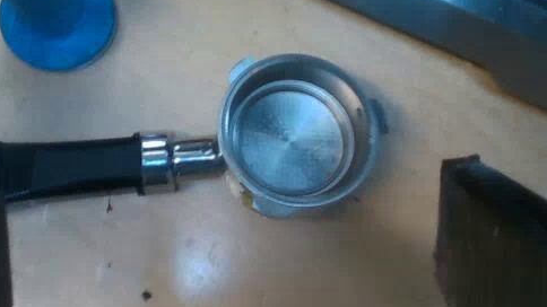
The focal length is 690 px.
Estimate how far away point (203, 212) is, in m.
0.28
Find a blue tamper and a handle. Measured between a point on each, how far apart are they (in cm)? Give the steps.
Blue tamper: at (57, 11), depth ≈ 26.9 cm
Handle: at (15, 172), depth ≈ 26.7 cm
Offset across the image ≈ 6.4 cm
Depth offset = 26.9 - 26.7 = 0.2 cm
Total distance = √(offset across the image² + depth offset²) = √(6.4² + 0.2²) = 6.4 cm
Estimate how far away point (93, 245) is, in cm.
28.3
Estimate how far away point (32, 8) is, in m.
0.26
